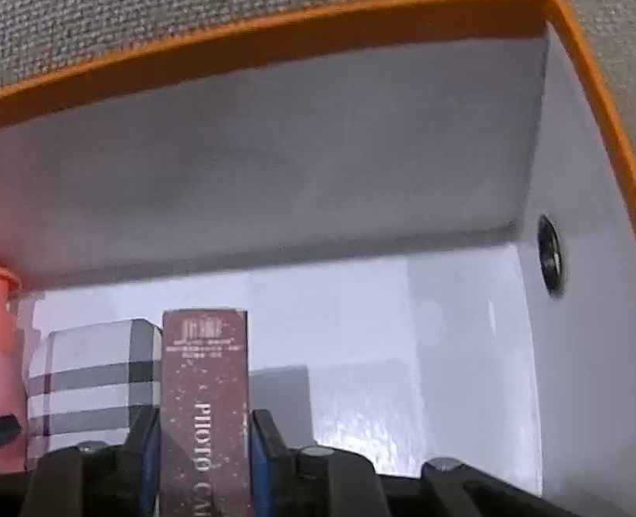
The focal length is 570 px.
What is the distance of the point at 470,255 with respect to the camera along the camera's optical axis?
0.615 feet

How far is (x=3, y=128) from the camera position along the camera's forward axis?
0.130 meters

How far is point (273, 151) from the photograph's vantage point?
0.486 feet

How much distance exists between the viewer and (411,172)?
0.522 ft

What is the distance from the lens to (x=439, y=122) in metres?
0.142

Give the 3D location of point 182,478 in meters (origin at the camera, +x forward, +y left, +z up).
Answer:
(0.110, 0.026, -0.044)

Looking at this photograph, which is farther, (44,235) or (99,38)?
(44,235)

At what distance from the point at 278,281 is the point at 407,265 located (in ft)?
0.139

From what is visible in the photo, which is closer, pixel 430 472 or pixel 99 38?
pixel 430 472

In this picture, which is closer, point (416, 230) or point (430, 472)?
point (430, 472)

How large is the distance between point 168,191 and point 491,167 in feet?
0.294

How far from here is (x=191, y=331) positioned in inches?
4.86

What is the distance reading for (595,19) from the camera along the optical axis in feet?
0.438

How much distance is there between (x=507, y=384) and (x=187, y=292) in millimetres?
109

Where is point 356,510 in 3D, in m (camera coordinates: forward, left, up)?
(0.076, -0.006, -0.034)

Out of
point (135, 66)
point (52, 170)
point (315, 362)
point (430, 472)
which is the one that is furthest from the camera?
point (315, 362)

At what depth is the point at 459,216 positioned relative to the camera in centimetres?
17.9

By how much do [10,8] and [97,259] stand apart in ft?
0.295

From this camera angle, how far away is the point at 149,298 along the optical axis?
0.200 m

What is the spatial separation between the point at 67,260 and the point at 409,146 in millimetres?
120

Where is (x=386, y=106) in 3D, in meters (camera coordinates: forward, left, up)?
(0.136, -0.017, 0.035)

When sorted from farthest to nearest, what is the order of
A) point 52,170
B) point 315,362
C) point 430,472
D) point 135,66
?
1. point 315,362
2. point 52,170
3. point 135,66
4. point 430,472

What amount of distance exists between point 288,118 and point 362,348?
78mm
